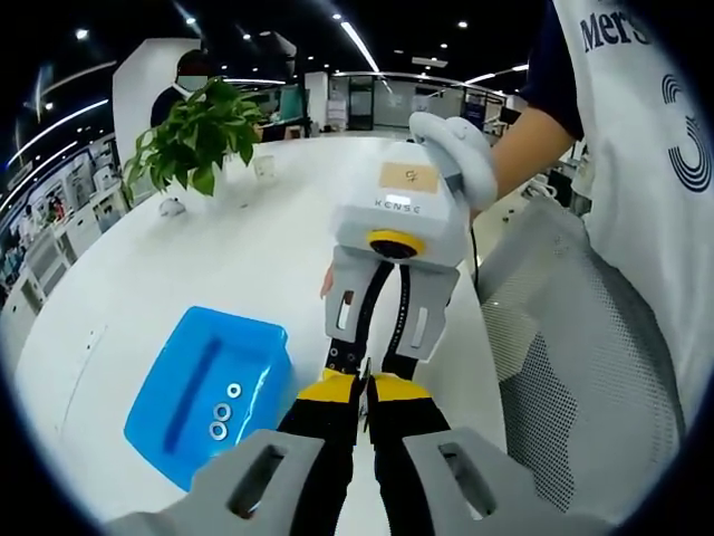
<question>Give me the depth of the potted plant at pixel (195,127). Roughly is fine.</question>
<answer>About 0.3 m.</answer>
<question>What's the straight distance from the point at (497,89) over to the point at (363,460)? Roughly is fine.</question>
<answer>roughly 6.9 m</answer>
<question>How much more remote from the camera is the point at (310,85) than the point at (497,89)? Roughly is fine.</question>
<answer>Estimated 0.9 m.</answer>
